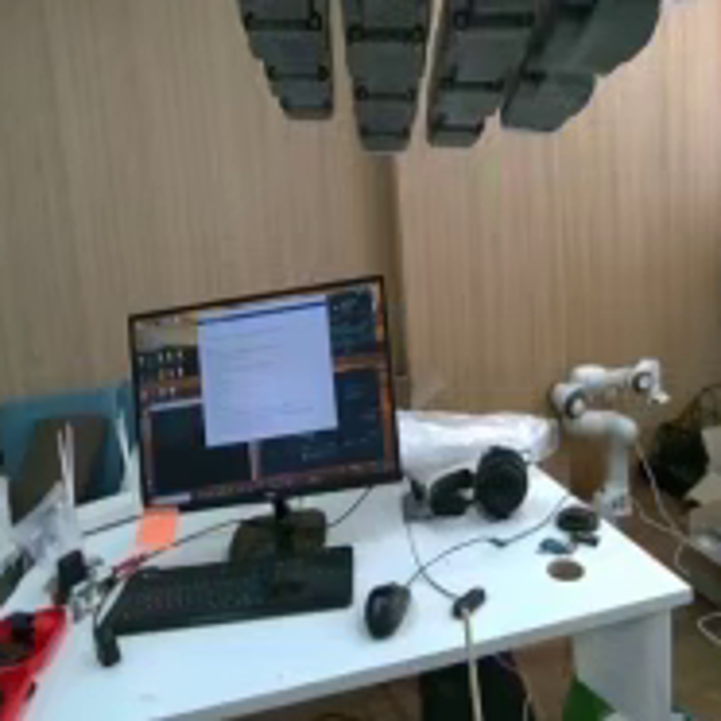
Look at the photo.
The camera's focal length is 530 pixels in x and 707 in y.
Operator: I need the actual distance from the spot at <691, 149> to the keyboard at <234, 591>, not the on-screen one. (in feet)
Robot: about 10 ft
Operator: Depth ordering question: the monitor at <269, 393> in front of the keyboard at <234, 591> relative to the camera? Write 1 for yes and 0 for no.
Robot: 0
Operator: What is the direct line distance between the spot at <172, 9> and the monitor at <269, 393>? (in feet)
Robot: about 7 ft
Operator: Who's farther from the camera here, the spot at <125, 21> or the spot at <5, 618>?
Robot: the spot at <125, 21>
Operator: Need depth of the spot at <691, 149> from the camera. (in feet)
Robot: about 9 ft
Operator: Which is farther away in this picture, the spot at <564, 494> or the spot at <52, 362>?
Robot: the spot at <52, 362>
